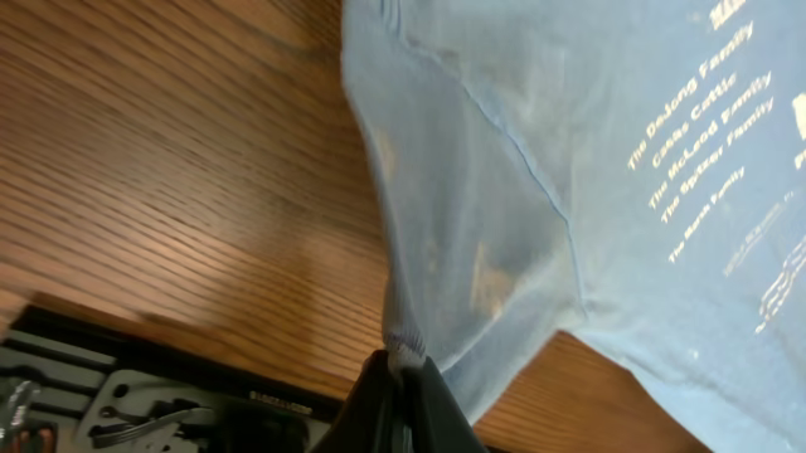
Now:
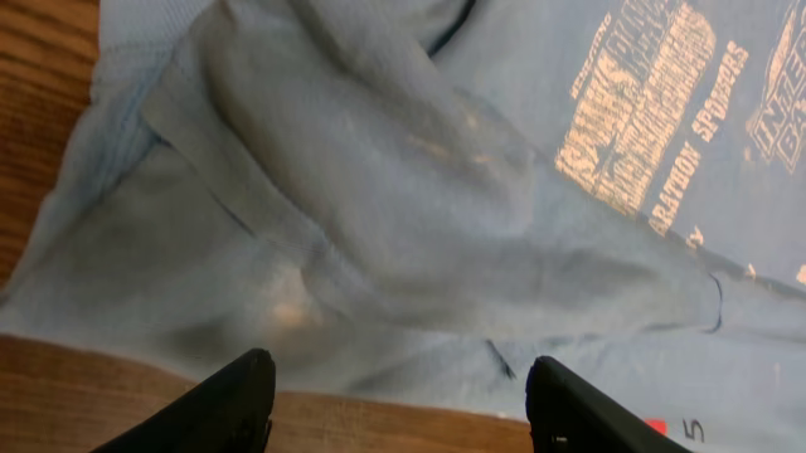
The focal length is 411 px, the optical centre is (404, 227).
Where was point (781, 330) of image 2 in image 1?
[757, 141]
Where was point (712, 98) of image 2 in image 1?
out of view
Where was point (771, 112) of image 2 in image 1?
out of view
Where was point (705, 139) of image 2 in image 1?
out of view
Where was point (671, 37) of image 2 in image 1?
out of view
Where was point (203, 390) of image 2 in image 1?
on the gripper
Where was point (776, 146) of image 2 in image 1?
out of view
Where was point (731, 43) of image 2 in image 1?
out of view
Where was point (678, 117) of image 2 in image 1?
out of view
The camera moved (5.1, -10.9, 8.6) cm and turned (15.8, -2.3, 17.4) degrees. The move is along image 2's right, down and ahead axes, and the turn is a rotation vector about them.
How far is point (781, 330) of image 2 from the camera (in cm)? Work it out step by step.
In image 1: (757, 141)
Lens distortion: small
With the camera's turn undone = (757, 141) rotated by (-15.8, 2.3, -17.4) degrees = (742, 151)
Disparity in y = 151 - 330 = -179 px
Pixels from centre = 151 - 227 = -76 px
Depth = (focal length * move down - pixels from centre * move ahead) / disparity = (411 * (-10.9) - (-76) * 8.6) / (-179) = (-4479.9 - (-653.6)) / (-179) = -3826.3 / (-179) = 21.4 cm
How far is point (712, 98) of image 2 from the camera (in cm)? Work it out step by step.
In image 1: out of view, so can't triangulate
Estimated depth ~ 17.6 cm
